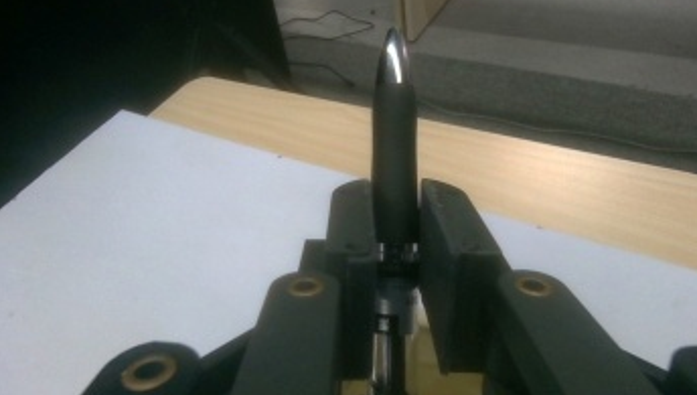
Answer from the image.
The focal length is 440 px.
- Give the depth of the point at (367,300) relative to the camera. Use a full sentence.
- The camera sees the point at (367,300) at a depth of 7.4 cm.
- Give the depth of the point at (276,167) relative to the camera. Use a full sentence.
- The camera sees the point at (276,167) at a depth of 34.8 cm.
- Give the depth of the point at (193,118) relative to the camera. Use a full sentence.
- The camera sees the point at (193,118) at a depth of 44.2 cm.
